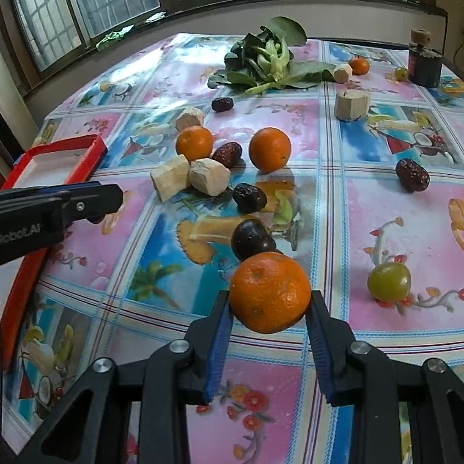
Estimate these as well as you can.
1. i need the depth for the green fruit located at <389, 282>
12.4 centimeters
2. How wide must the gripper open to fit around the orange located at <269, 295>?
3.6 centimeters
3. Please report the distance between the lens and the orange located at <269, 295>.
10.3 centimeters
